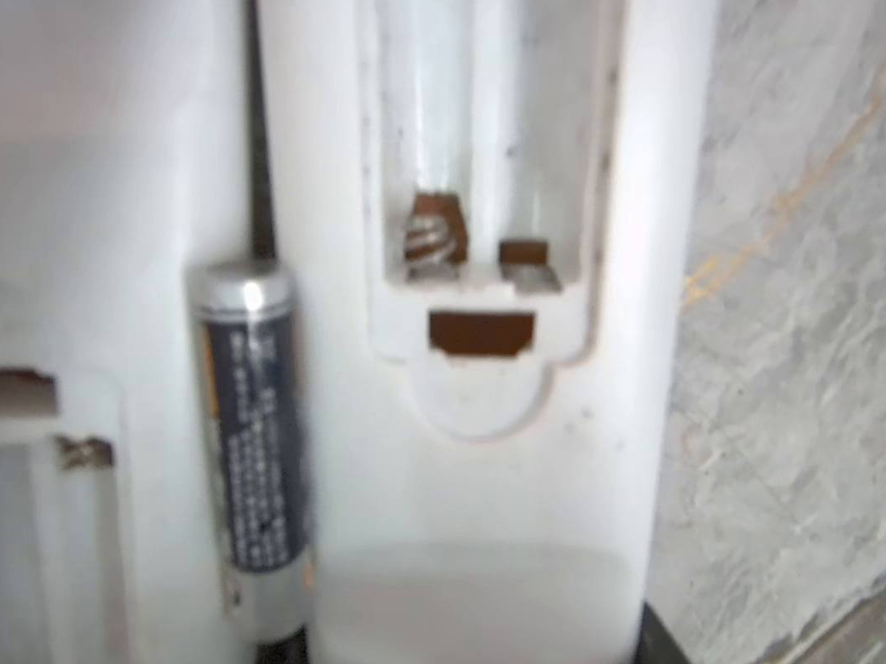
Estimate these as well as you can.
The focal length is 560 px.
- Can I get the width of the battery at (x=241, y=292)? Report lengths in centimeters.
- 1.0 cm
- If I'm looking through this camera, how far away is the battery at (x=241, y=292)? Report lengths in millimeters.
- 58 mm
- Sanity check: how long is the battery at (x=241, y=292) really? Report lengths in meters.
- 0.044 m
